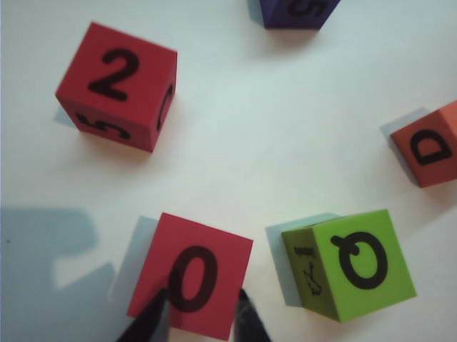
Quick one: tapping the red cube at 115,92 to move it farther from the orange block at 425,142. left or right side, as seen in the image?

Right

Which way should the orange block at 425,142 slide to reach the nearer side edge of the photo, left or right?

Right

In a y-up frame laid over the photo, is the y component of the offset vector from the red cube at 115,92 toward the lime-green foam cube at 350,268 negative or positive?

Negative

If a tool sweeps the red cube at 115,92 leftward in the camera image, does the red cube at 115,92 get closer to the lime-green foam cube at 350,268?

No

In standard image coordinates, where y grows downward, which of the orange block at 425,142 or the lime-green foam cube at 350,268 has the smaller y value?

The orange block

